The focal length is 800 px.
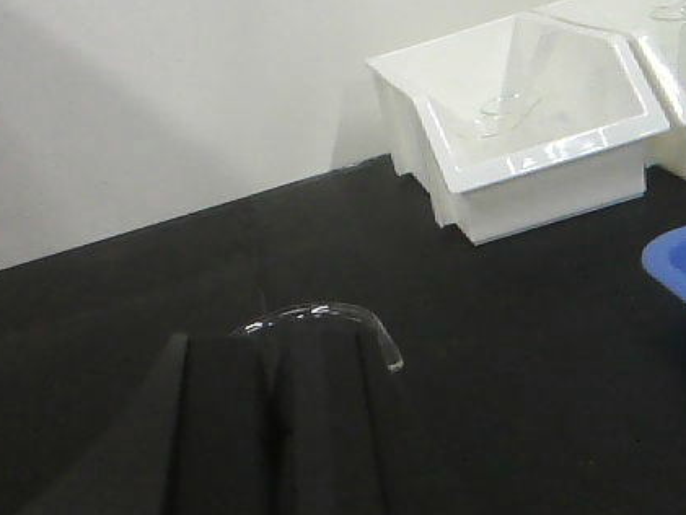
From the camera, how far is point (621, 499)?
36.4 centimetres

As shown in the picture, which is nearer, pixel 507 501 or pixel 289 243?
pixel 507 501

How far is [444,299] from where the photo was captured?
54.4 centimetres

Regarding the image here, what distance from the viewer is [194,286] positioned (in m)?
0.658

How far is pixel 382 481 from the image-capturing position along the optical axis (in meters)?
0.085

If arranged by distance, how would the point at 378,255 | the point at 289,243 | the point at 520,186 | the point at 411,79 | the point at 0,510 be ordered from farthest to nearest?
1. the point at 411,79
2. the point at 289,243
3. the point at 378,255
4. the point at 520,186
5. the point at 0,510

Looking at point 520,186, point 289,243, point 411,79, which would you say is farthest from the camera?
point 411,79

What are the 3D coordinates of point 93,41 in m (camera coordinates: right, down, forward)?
(-0.239, -0.207, 0.746)

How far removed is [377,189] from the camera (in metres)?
0.747

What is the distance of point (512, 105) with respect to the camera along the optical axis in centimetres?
74.9

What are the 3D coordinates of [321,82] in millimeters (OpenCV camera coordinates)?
(-20, -175, 797)

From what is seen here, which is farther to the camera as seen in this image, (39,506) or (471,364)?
(471,364)

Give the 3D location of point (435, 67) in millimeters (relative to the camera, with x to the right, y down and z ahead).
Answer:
(86, -175, 744)

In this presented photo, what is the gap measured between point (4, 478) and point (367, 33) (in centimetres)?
51.8

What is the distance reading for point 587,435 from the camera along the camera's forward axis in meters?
0.401

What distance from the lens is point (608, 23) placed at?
0.750 metres

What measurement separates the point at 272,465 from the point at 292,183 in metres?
0.745

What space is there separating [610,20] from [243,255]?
39.9cm

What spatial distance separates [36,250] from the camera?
0.814 meters

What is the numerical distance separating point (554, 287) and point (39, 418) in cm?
34.5

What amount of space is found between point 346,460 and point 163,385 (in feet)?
0.086

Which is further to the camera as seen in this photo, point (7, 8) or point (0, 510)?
point (7, 8)

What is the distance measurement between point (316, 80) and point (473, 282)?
0.329 metres
